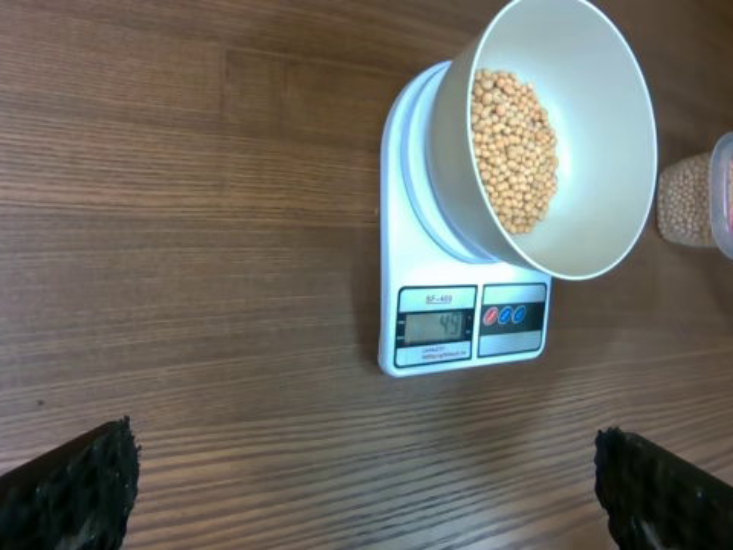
distance from fingertips to the scale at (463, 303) - 26.3 cm
